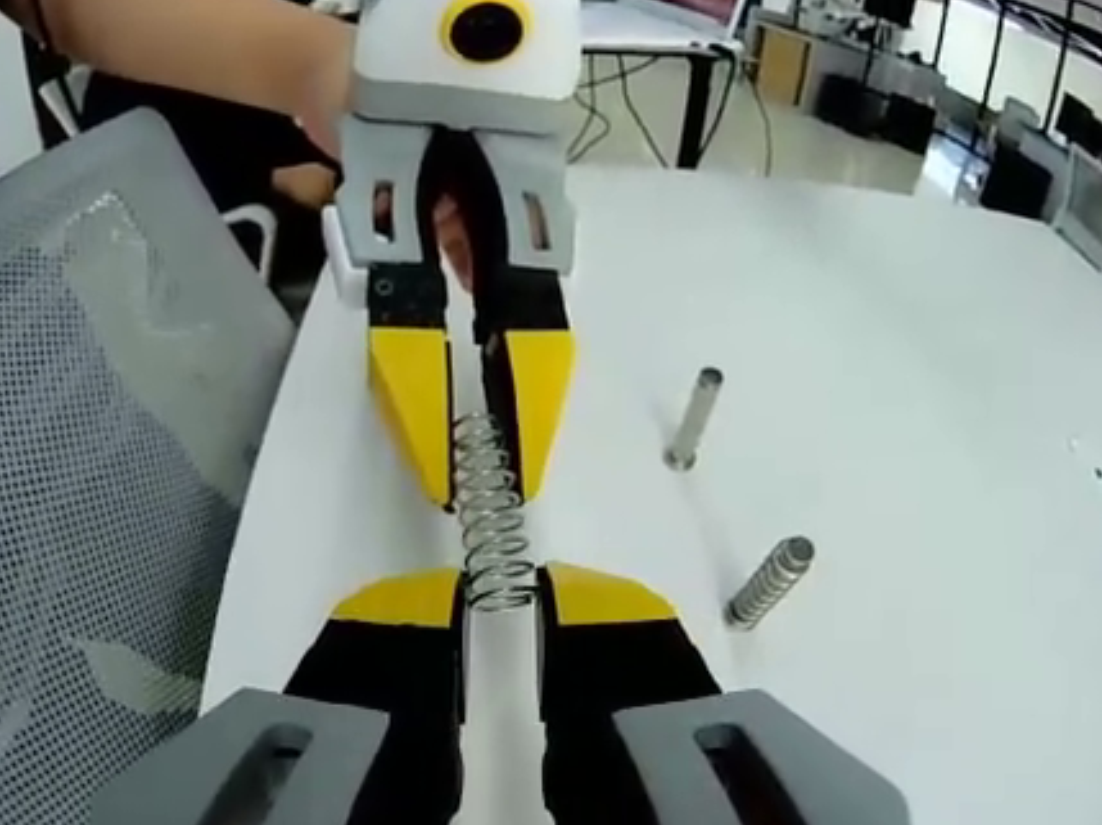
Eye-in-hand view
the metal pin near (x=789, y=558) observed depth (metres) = 0.15
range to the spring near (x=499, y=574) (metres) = 0.12
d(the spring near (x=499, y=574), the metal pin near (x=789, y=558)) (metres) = 0.11
